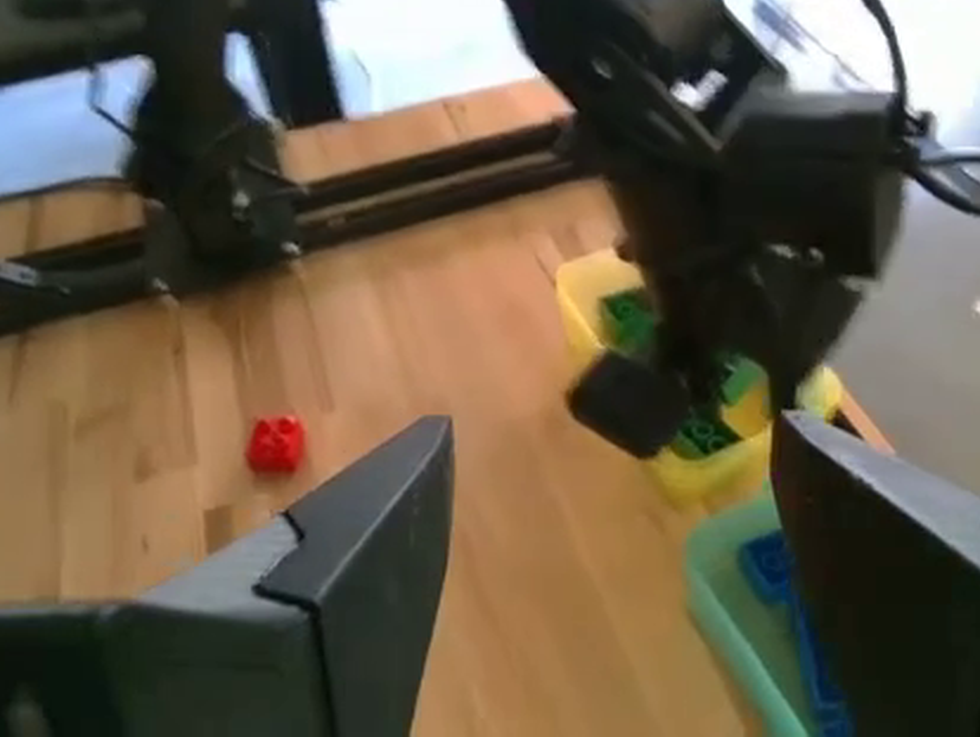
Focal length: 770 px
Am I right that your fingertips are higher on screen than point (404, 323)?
No
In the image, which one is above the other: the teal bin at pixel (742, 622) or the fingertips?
The fingertips
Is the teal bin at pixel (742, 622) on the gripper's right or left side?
Right
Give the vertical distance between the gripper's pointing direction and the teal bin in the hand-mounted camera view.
28.0 cm down
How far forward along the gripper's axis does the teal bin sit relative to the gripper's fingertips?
Roughly 27.0 cm
